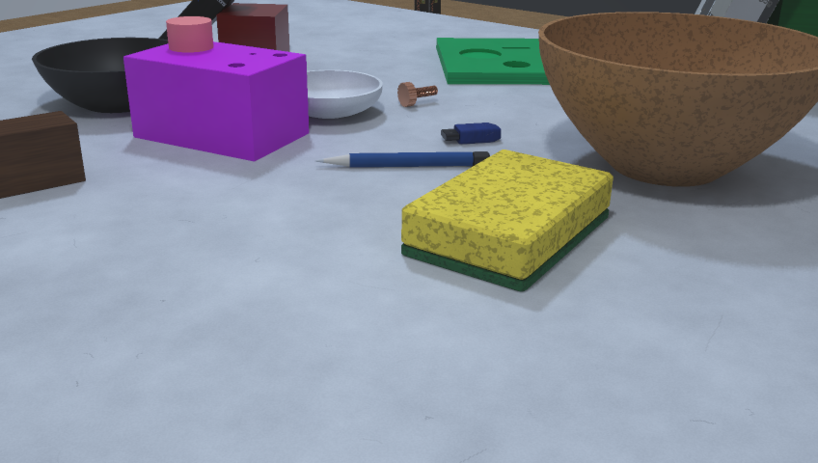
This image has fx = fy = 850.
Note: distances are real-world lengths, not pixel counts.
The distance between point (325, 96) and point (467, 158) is 0.18 m.
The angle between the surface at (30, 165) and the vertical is 0°.
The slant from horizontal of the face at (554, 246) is 88°.
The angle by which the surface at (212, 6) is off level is 90°.
